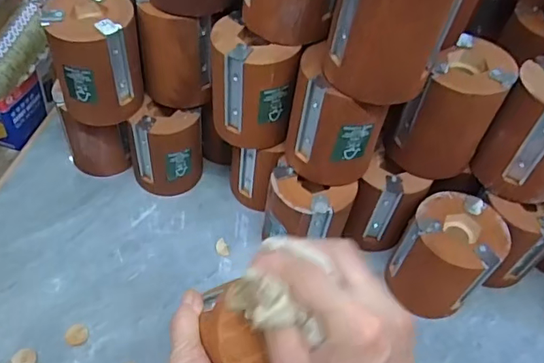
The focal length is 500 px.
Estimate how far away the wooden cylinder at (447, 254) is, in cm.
46.7
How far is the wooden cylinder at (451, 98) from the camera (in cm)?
43.4
